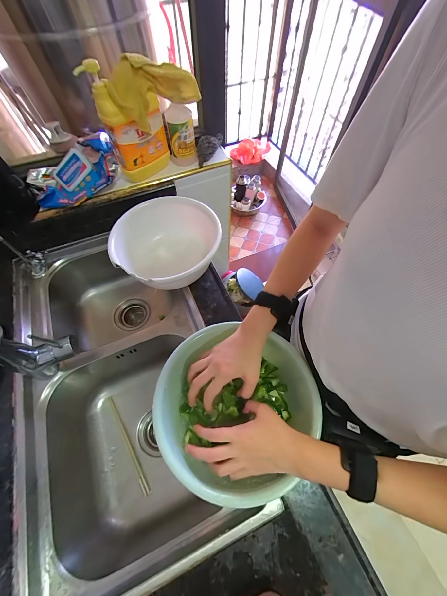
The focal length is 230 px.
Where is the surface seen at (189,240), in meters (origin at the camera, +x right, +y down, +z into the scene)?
(-0.093, -0.157, 0.629)

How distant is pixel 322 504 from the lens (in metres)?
0.366

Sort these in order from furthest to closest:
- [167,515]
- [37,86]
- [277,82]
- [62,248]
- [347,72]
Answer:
[277,82] > [347,72] > [37,86] > [62,248] > [167,515]

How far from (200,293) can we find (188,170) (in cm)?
41.5

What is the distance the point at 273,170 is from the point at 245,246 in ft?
3.045

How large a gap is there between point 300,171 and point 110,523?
229.9 centimetres

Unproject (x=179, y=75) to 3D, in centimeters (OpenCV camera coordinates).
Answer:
(-10.5, -52.9, 54.9)

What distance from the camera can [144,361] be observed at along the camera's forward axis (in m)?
0.607

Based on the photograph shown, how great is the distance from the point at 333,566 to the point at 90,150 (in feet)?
3.166

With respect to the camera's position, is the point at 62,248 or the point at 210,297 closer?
the point at 210,297

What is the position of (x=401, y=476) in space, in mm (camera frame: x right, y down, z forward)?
(194, 194, 250)

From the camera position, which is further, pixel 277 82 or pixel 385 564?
pixel 277 82

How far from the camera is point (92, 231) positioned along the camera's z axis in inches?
26.91

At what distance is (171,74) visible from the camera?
55.4cm

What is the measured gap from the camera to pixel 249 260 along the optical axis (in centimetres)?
169.1

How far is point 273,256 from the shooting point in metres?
1.735

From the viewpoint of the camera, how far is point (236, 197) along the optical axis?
1914mm

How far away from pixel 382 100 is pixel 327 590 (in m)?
0.583

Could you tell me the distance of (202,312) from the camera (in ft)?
1.742

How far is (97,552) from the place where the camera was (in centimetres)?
38.8

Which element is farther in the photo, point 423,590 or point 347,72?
point 347,72

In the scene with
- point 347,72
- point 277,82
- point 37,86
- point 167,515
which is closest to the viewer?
point 167,515

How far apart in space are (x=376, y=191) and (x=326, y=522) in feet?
1.520
